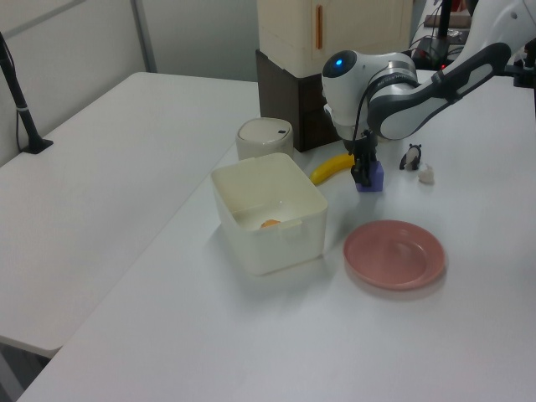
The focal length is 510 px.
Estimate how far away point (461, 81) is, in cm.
85.7
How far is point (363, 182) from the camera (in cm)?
115.9
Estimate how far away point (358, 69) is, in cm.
94.8
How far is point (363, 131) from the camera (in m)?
1.055
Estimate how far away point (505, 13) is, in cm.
81.5
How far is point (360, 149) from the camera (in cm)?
110.5
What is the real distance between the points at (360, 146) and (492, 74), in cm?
31.6
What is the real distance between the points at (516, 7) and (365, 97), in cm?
29.6
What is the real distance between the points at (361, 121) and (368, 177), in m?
0.182
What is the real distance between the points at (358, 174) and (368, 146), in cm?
6.7
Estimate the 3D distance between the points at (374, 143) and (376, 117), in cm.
19.5
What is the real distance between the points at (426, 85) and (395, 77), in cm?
7.1
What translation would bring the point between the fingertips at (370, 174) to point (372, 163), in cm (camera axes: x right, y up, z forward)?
0.6, 2.7, 1.1
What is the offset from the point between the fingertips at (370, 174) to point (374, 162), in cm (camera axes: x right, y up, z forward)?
1.1, 2.9, 0.5
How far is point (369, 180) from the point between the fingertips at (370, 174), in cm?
4.6
